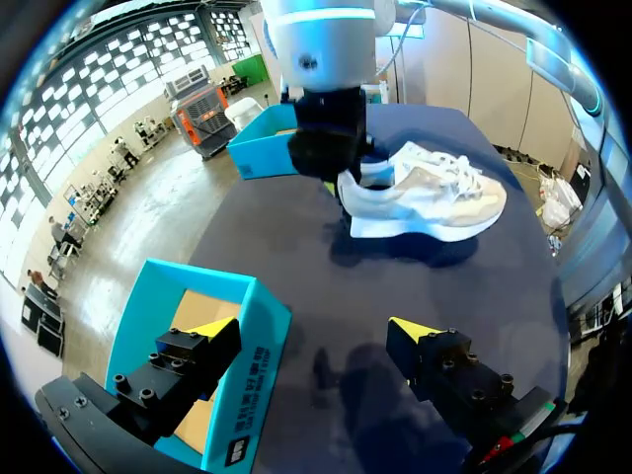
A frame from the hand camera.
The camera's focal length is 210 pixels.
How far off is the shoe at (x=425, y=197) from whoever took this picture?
Measured from the camera, the shoe at (x=425, y=197) is 10.0 in away.

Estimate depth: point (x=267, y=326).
Point (x=267, y=326) is at a depth of 10.8 in.

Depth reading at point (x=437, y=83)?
Along the camera's viewing axis, point (x=437, y=83) is 53.7 in out.

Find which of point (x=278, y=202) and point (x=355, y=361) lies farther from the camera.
As for point (x=278, y=202) and point (x=355, y=361), the farther away is point (x=278, y=202).

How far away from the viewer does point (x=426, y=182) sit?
In this image, the depth of point (x=426, y=182) is roughly 9.6 in.

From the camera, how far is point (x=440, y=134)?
In camera coordinates, point (x=440, y=134) has a depth of 24.3 in.

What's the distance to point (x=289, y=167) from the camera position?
The depth of point (x=289, y=167) is 23.4 in.

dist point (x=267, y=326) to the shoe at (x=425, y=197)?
The straight-line distance between point (x=267, y=326) and the shoe at (x=425, y=197) is 11.2 in.

